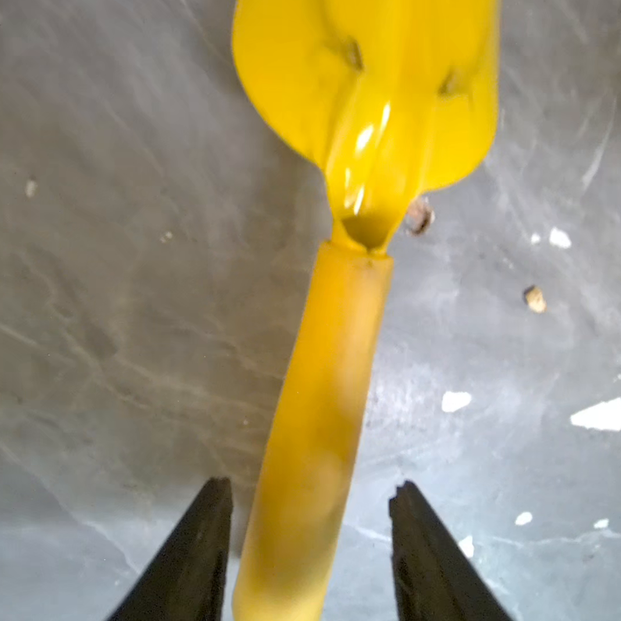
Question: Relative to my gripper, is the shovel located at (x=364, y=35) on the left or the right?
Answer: Right

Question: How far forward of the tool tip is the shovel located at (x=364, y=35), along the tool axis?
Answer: 2.5 cm

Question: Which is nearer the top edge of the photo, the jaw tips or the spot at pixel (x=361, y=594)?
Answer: The jaw tips

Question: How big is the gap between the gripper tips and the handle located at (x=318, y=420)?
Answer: 2.4 cm

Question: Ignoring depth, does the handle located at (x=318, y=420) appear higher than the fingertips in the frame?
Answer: Yes

